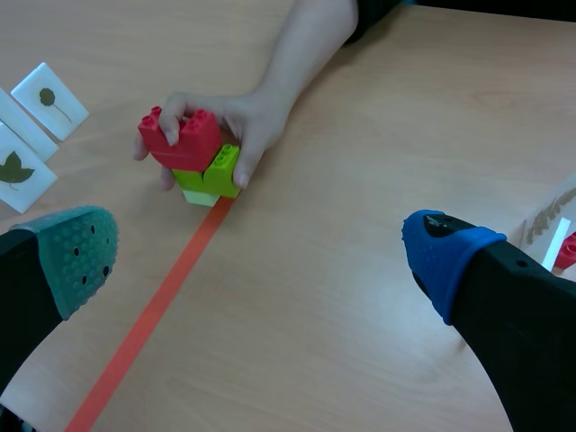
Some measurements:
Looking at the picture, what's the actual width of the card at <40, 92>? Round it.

About 2 inches across.

